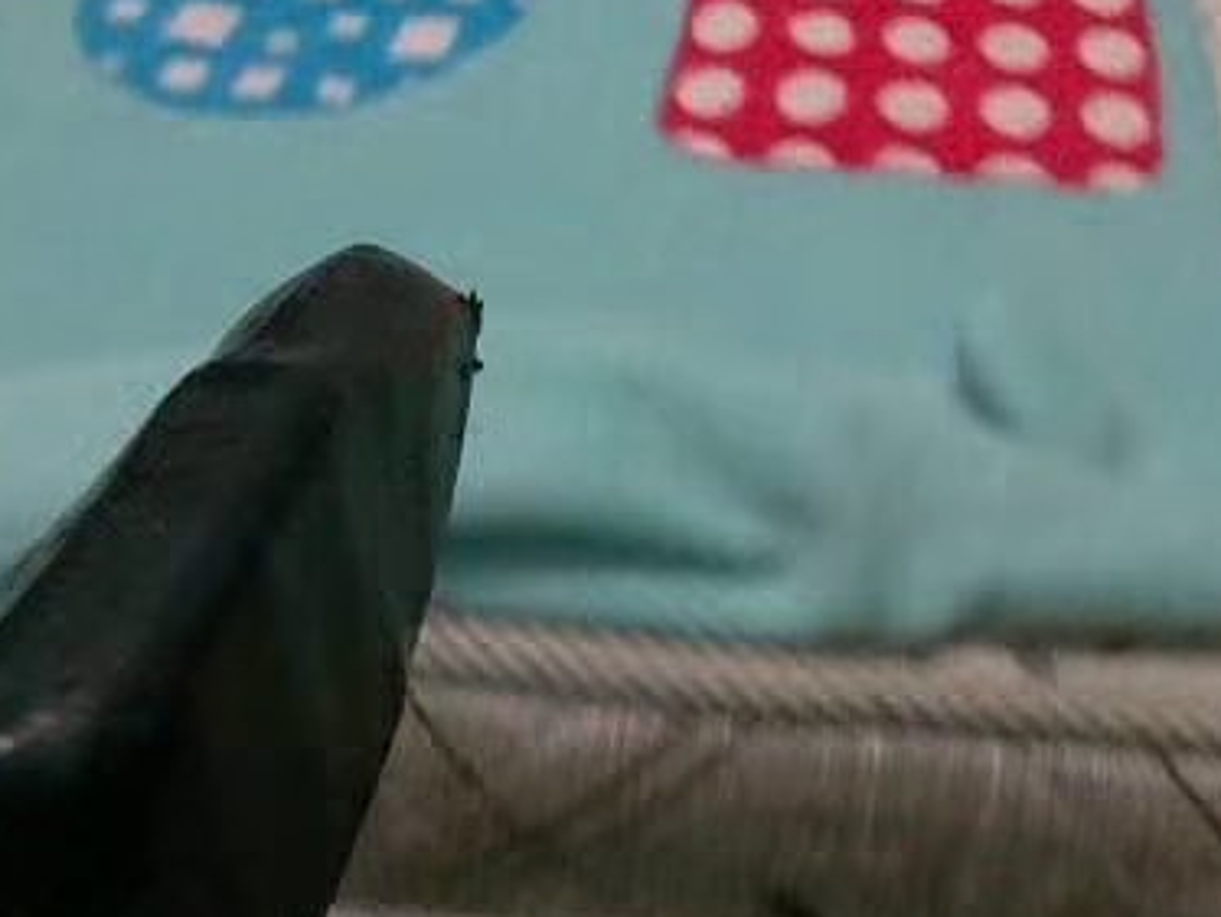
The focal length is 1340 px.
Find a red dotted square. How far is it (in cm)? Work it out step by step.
Location: (879, 24)
Edge pixels: (687, 21), (1150, 38)
Size in the image = √((1150 − 687)² + (38 − 21)²) = 463 px
Physical size ≈ 13.4 cm
Distance = focal length × physical size ÷ size in the image = 1340 × 13.4 ÷ 463 = 38.8 cm
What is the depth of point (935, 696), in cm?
23.8
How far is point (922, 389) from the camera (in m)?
0.286
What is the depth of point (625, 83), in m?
0.363
